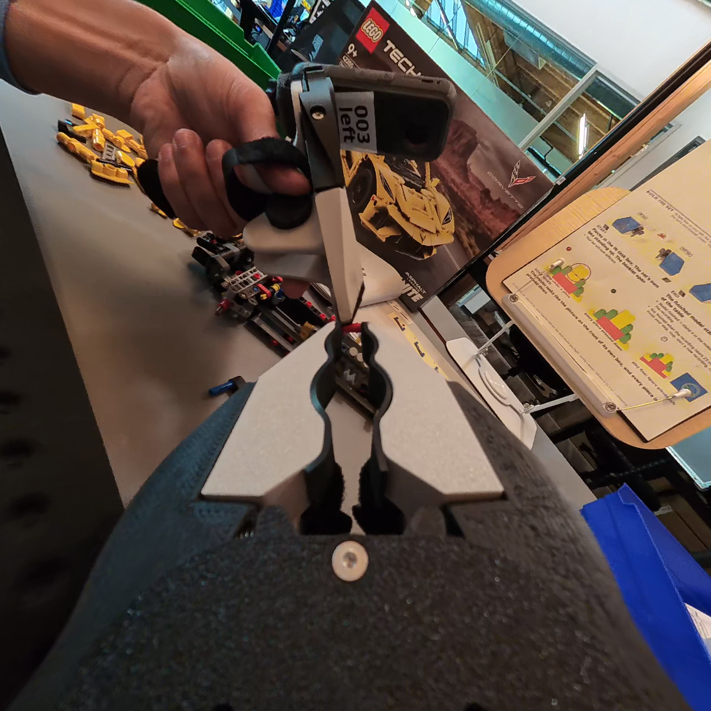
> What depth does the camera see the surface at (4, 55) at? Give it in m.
0.155 metres.
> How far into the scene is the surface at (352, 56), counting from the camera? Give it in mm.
465 millimetres.
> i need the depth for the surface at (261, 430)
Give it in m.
0.078 metres.
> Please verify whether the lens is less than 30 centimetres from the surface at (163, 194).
Yes.
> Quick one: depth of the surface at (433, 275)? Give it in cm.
49.9 centimetres.
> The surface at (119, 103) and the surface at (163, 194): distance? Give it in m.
0.053 metres.
